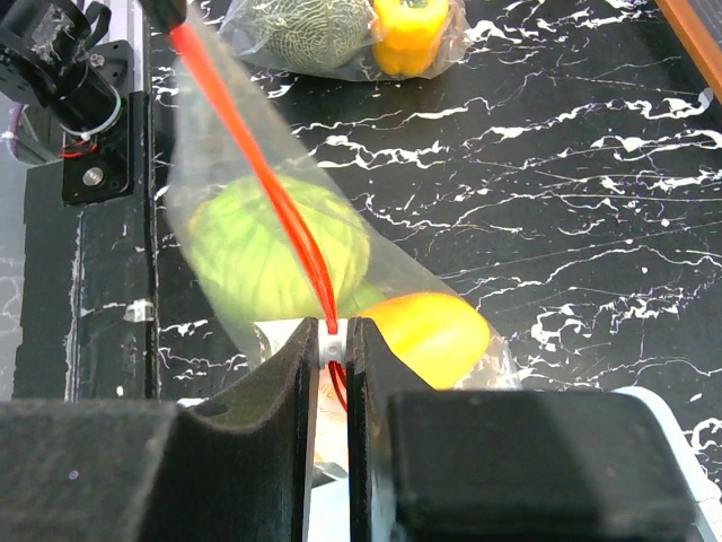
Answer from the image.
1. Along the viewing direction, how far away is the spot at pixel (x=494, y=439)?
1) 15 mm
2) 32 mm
2)
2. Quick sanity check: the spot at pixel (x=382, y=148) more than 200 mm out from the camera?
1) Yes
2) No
1)
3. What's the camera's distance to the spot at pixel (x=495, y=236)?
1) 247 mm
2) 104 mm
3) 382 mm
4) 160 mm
3)
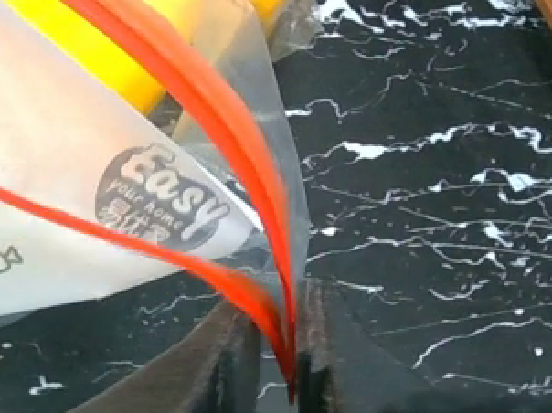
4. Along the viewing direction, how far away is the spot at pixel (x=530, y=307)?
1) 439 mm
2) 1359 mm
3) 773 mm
1)
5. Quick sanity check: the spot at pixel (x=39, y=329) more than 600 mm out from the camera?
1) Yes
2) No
2)
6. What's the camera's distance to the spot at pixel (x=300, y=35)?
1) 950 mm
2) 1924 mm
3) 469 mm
3)
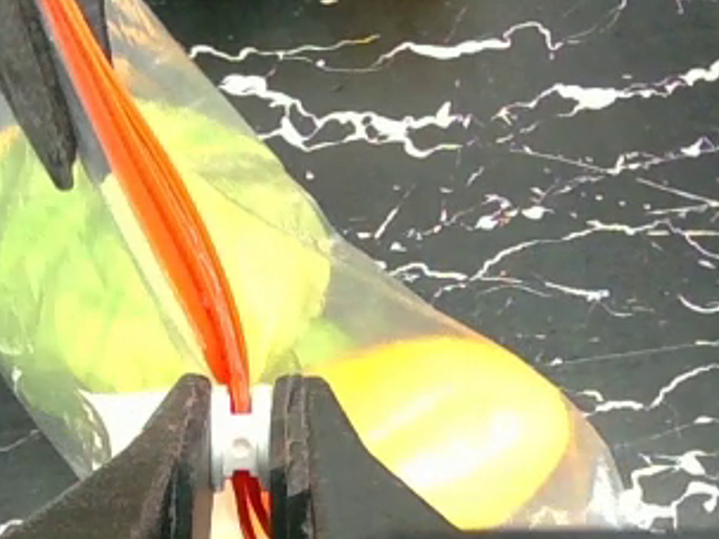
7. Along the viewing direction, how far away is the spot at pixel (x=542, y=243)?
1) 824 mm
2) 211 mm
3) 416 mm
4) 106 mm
3)
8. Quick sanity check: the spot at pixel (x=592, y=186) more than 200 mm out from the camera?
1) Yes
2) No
1)
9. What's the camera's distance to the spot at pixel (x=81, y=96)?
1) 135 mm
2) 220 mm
1)
